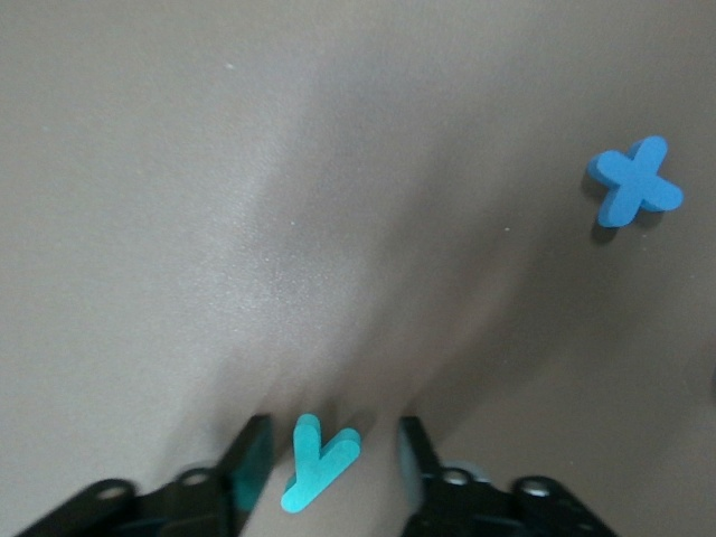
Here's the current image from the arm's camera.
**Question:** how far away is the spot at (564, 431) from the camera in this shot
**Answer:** 153 mm

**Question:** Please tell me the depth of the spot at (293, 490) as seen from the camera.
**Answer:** 148 mm

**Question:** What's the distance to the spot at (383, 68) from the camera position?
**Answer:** 141 mm

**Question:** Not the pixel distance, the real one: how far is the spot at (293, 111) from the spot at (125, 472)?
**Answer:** 142 mm

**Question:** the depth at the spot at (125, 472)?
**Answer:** 157 mm

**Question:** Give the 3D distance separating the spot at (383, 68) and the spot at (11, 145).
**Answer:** 128 mm

